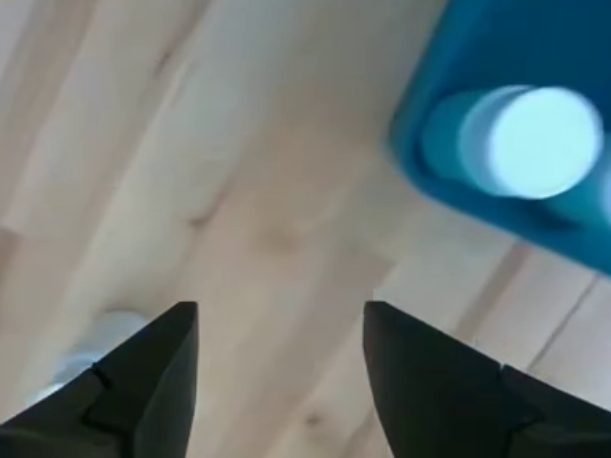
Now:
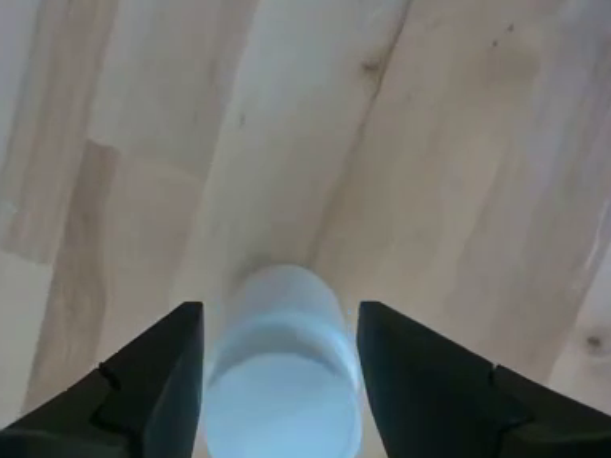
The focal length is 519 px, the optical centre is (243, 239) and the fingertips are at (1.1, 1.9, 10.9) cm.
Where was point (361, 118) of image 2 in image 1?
[185, 252]
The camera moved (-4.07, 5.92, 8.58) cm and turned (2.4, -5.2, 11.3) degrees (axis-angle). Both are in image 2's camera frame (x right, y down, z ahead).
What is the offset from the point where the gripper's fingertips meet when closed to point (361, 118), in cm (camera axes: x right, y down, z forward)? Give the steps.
Match in image 1: (185, 252)
Lens distortion: small
With the camera's turn undone = (185, 252) rotated by (-2.4, 5.2, -11.3) degrees = (238, 280)
Disparity in y = 280 − 118 = 162 px
Pixels from centre = 280 − 239 = 41 px
Depth = (focal length × move down − pixels from centre × move ahead) ÷ disparity = (519 × 5.92 − 41 × 8.58) ÷ 162 = (3072.48 − 351.78) ÷ 162 = 2720.7 ÷ 162 = 16.8 cm
Right of the camera = (x − centre x) × depth ÷ focal length = (361 − 243) × 16.8 ÷ 519 = 3.8 cm
Down from the camera = (y − centre y) × depth ÷ focal length = (118 − 239) × 16.8 ÷ 519 = -3.9 cm
Offset = (right, down, depth) − fingertips = (3.8, -3.9, 16.8) − (1.1, 1.9, 10.9) = (2.7, -5.8, 5.9) cm
Would closing now pinch that exact spot? no
